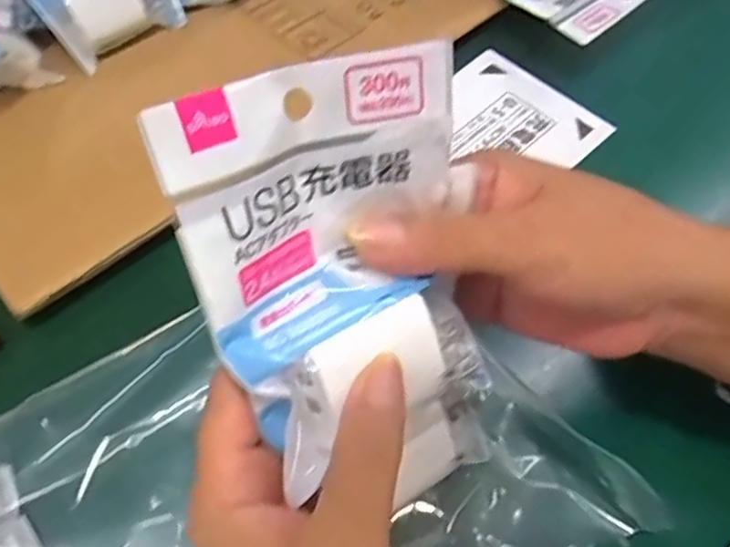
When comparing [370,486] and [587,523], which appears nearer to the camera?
[370,486]

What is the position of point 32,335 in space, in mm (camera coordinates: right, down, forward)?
(-188, 35, 356)

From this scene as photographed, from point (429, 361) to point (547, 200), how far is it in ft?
0.218

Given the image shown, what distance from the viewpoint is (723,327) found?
0.787 feet

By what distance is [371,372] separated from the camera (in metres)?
0.197

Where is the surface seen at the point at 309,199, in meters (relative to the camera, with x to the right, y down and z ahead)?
(-0.018, -0.024, 0.209)

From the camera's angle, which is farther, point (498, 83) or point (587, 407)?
point (498, 83)

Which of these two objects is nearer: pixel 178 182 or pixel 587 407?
pixel 178 182

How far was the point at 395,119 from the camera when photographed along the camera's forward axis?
0.206m

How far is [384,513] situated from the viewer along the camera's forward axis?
185mm

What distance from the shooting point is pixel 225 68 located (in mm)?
438

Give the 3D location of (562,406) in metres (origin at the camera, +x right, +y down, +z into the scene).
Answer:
(0.100, 0.067, 0.338)

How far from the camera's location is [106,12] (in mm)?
428

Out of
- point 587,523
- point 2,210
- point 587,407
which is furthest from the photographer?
point 2,210

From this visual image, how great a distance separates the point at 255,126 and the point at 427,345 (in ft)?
0.300

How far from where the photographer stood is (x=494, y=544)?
300 millimetres

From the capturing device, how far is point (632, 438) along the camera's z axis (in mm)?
331

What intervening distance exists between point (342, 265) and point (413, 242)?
0.025 metres

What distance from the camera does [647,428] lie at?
329 mm

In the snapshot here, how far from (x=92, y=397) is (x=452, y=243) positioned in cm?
21.1

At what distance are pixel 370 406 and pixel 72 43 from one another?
1.190 ft

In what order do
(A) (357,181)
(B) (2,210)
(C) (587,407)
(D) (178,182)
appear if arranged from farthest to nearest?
1. (B) (2,210)
2. (C) (587,407)
3. (A) (357,181)
4. (D) (178,182)
